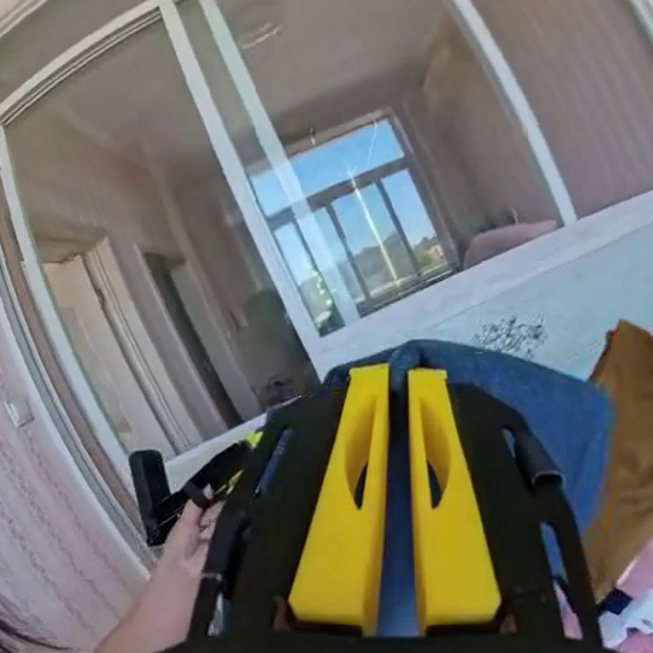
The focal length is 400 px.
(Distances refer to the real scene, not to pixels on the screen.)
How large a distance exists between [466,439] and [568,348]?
3.654ft

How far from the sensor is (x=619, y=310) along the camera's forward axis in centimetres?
97.9

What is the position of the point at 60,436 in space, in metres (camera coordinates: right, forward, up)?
(-1.041, 1.339, -0.386)

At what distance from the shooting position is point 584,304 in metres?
0.981

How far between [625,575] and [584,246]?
0.960 m

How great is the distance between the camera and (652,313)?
973 millimetres

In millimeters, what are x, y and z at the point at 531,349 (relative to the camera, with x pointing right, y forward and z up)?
(556, 991, -56)

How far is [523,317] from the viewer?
3.223ft

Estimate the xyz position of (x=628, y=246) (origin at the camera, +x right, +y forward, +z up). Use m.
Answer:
(0.892, 0.971, 0.269)

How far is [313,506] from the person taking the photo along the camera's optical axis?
0.243ft

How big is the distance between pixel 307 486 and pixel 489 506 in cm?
3.7

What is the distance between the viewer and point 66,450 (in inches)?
52.61

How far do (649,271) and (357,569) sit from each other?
1.357m

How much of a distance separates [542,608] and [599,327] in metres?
1.205

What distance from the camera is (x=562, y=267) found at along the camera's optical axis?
973mm

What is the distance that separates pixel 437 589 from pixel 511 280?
3.414 feet

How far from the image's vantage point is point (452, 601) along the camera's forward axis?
53 millimetres

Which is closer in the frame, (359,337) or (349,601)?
(349,601)

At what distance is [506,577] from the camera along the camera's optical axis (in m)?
0.054

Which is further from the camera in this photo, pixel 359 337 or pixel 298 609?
pixel 359 337
